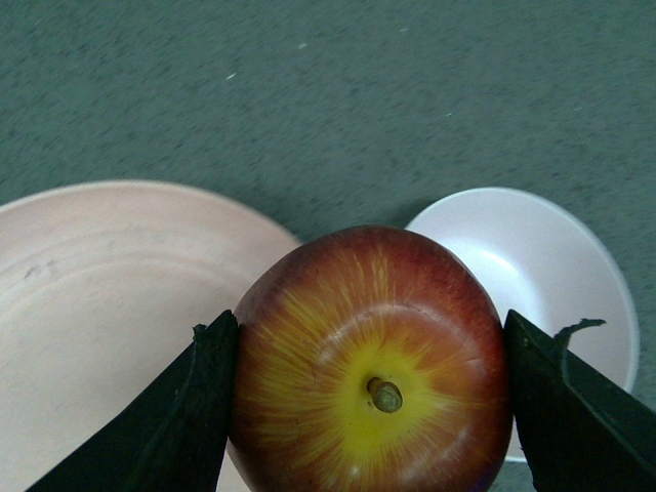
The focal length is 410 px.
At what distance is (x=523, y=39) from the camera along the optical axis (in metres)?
0.30

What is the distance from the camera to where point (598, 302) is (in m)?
0.20

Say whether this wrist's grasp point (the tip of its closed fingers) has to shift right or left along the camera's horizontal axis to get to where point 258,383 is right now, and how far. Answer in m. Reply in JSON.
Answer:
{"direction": "left", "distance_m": 0.024}

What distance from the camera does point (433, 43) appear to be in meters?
0.28

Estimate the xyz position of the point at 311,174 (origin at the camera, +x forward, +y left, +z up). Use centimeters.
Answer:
(23.3, 0.9, 4.4)

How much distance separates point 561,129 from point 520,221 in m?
0.11

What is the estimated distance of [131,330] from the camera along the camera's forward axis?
0.621 feet

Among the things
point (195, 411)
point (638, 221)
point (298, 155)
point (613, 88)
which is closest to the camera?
point (195, 411)

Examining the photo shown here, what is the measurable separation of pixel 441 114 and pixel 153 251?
19.2 centimetres

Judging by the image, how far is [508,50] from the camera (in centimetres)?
29.0

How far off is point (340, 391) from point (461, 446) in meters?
0.03

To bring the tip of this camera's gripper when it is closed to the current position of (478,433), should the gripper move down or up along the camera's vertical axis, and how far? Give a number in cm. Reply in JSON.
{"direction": "down", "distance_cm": 1.9}

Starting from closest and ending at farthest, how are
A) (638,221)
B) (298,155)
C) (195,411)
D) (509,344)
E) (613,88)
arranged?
(195,411) < (509,344) < (298,155) < (638,221) < (613,88)

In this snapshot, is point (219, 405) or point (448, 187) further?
point (448, 187)

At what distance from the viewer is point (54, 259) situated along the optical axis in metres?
0.19

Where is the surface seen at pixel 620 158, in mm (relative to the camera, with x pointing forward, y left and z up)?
(272, -197, 63)

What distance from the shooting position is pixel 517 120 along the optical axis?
27.0 cm

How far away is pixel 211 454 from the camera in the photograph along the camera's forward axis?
2.93 inches

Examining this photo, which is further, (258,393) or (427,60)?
(427,60)

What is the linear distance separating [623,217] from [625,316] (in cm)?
9.4

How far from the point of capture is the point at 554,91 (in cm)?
28.3

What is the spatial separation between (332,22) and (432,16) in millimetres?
74

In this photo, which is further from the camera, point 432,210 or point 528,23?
point 528,23

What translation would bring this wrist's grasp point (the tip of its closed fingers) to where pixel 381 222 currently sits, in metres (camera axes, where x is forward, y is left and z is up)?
(0.129, -0.020, 0.035)

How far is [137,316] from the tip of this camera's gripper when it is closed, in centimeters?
13.4

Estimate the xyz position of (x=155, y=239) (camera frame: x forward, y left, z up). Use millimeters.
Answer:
(194, 82, 6)

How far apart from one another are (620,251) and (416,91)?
6.35 inches
